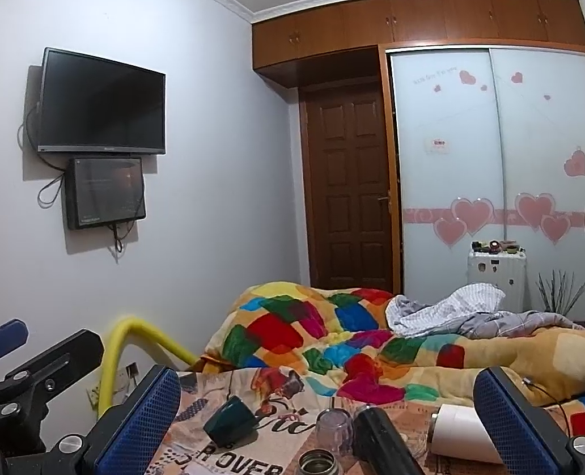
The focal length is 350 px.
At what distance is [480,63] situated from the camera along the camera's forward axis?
192.5 centimetres

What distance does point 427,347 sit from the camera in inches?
37.14

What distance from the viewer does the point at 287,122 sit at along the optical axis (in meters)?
3.186

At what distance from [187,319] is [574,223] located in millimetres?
2529

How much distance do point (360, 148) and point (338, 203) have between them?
1.757ft

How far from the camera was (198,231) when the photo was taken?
2068mm

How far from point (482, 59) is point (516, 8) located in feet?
1.757

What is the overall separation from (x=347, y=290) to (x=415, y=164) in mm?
1191

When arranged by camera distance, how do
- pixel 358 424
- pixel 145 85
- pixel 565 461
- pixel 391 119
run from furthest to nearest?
pixel 391 119 → pixel 145 85 → pixel 358 424 → pixel 565 461

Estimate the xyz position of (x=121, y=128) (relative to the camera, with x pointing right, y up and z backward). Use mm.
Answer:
(-794, 514, -1428)

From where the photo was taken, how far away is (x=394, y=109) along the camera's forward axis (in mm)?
2244

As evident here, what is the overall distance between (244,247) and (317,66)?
157.0 cm

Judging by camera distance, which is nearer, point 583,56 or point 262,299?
point 262,299

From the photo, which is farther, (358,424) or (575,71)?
(575,71)

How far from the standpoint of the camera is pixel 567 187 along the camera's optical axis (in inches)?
69.43

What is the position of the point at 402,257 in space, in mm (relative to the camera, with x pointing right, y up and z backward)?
(760, -129, -2353)

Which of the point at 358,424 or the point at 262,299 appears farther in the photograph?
the point at 262,299

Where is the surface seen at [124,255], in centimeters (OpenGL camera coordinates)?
(-80.2, -7.2, -154.0)

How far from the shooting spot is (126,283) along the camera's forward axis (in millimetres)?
1534

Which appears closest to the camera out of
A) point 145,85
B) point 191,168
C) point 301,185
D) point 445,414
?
point 445,414

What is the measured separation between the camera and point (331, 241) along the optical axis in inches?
127.48

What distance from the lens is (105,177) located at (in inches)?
53.60

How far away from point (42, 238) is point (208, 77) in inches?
58.99
